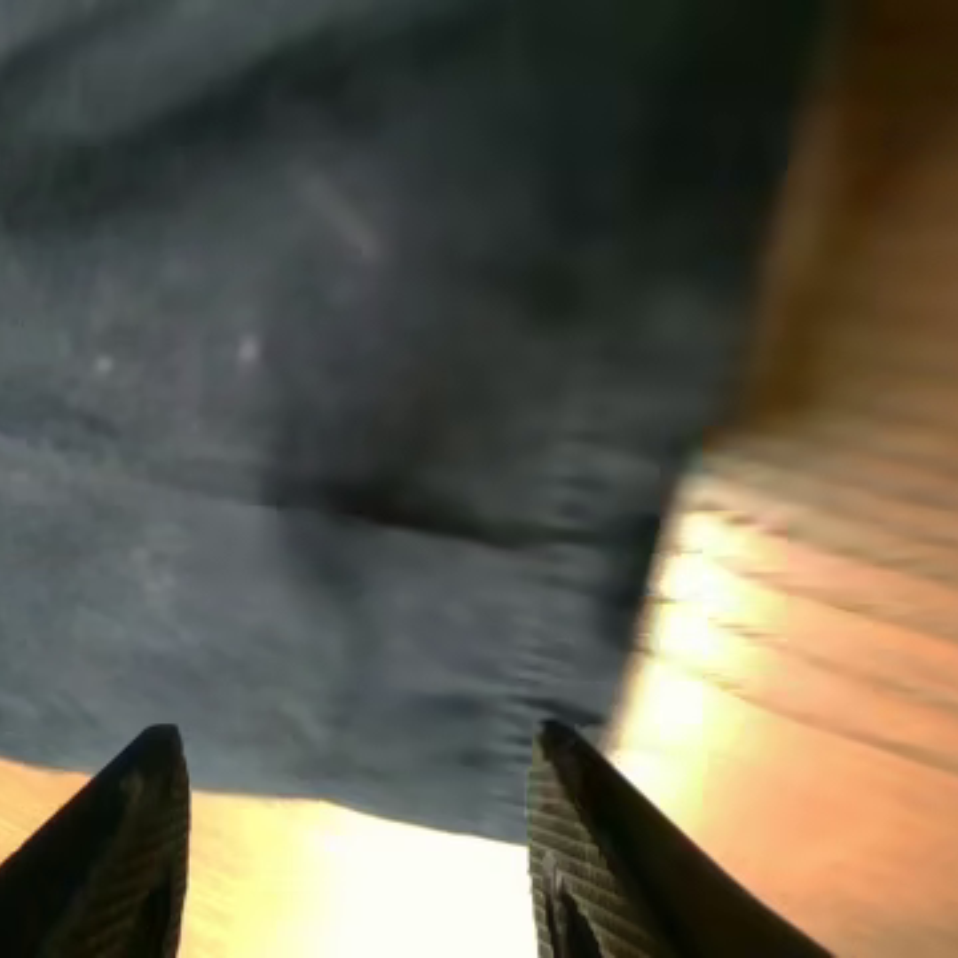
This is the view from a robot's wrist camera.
> wrist view, how much up or down to line the jaws with the shorts at pixel (x=179, y=400)?
0.025 metres up
> Is the gripper more to the left than the shorts at pixel (x=179, y=400) is?
no
> In gripper-forward terms, how far away is the shorts at pixel (x=179, y=400) from the tips?
0.058 metres
